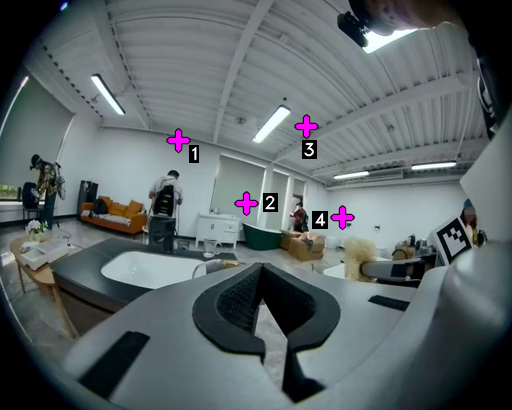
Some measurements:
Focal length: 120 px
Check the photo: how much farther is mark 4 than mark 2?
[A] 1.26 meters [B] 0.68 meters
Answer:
[B] 0.68 meters
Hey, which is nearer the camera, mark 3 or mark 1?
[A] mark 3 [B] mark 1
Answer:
[A] mark 3
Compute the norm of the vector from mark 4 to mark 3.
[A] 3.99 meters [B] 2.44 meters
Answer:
[A] 3.99 meters
